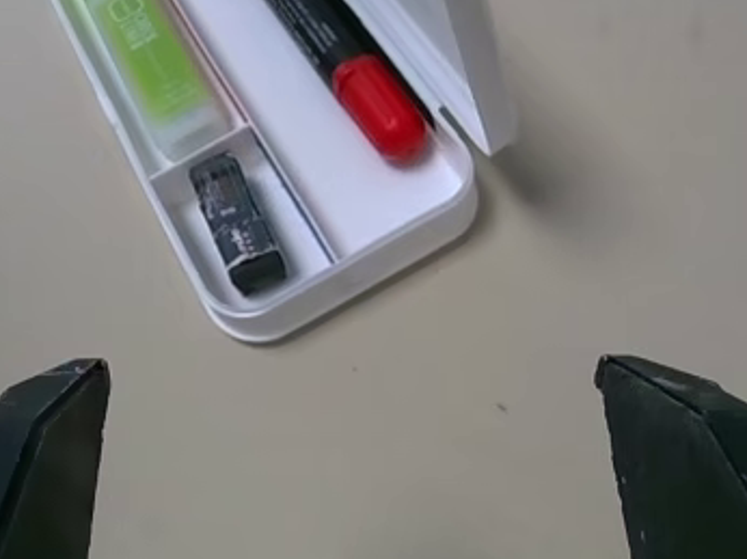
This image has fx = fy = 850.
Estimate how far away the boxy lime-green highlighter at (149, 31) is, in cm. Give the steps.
True size ≈ 2.4 cm
Edges: (111, 51), (172, 20)
Size in the image = sqrt((172 - 111)^2 + (51 - 20)^2) = 68 px
Depth = focal length * true size / size in the image = 850 * 2.4 / 68 = 30.0 cm
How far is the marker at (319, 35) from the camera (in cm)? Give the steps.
True size ≈ 1.9 cm
Edges: (302, 48), (351, 13)
Size in the image = sqrt((351 - 302)^2 + (48 - 13)^2) = 60 px
Depth = focal length * true size / size in the image = 850 * 1.9 / 60 = 26.9 cm
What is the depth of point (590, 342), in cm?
22.0
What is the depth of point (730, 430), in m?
0.093
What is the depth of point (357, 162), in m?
0.256
